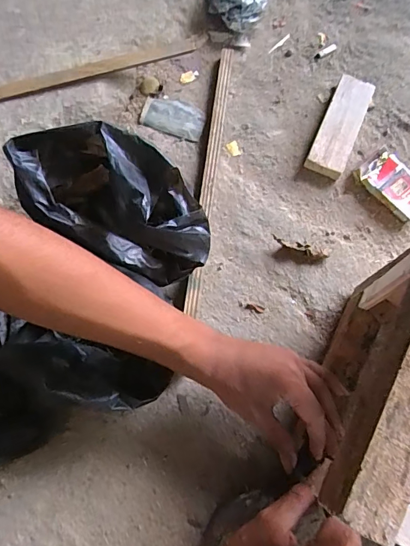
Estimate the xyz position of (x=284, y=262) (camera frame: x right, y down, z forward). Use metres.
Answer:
(0.098, -0.012, 0.507)

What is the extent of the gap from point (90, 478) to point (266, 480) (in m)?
0.184

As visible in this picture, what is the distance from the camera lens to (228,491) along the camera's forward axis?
1.395 feet

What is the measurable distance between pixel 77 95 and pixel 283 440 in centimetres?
48.4

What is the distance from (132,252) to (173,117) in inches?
8.93

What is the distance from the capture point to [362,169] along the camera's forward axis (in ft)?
1.769

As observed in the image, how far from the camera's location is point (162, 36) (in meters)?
0.591

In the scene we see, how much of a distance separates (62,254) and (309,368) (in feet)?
0.819

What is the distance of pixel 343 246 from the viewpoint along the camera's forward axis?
1.697 ft

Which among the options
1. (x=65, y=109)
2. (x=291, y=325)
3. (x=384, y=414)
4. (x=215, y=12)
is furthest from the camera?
(x=215, y=12)

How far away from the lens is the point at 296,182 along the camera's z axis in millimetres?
551

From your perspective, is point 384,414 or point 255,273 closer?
point 384,414

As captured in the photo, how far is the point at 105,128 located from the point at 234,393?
0.283 meters

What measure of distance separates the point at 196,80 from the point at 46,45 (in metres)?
0.210

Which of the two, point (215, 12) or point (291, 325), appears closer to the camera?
point (291, 325)

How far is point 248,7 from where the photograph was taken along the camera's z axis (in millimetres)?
599

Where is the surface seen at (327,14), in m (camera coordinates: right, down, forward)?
(0.190, -0.402, 0.640)

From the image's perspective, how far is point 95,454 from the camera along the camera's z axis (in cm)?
43.8

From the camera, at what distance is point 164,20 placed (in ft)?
1.938

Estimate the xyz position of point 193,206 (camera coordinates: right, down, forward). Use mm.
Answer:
(-13, -73, 449)

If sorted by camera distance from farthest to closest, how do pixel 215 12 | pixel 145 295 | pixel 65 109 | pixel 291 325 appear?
pixel 215 12 > pixel 65 109 > pixel 291 325 > pixel 145 295

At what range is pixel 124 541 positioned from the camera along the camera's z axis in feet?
1.362

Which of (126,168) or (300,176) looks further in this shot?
(300,176)
